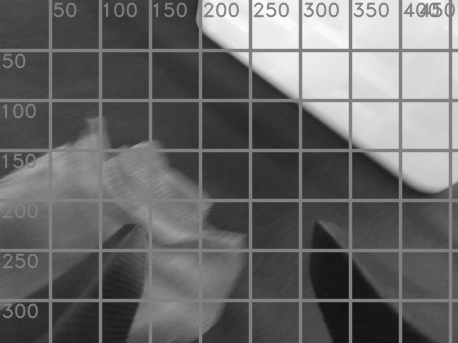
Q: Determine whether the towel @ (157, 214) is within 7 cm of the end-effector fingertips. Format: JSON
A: {"result": false}
